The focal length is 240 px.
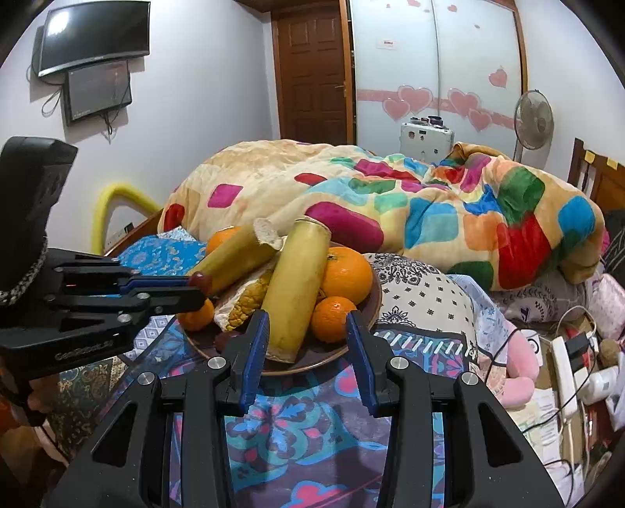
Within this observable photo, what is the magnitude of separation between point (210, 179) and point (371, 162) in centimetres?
59.8

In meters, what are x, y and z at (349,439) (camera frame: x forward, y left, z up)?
(0.125, -0.029, -0.118)

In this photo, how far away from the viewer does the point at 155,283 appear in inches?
5.57

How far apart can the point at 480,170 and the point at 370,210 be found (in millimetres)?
443

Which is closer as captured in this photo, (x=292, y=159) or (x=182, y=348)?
(x=182, y=348)

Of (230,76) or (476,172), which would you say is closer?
(476,172)

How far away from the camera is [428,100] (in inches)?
55.17

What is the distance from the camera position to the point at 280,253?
197 mm

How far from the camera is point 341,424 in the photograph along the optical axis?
0.134m

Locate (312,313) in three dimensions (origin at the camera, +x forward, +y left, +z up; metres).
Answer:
(0.171, -0.005, -0.039)

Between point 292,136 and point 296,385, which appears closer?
point 296,385

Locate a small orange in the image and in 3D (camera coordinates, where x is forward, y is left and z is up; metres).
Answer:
(330, 319), at (0.165, -0.018, -0.042)

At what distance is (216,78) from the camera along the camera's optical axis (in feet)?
4.882

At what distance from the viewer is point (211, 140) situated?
1.680 meters

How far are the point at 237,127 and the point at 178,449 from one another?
2.349 m

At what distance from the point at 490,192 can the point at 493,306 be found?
36.8 centimetres

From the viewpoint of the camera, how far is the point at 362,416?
13.8 cm

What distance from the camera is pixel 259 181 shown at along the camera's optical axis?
0.612 metres
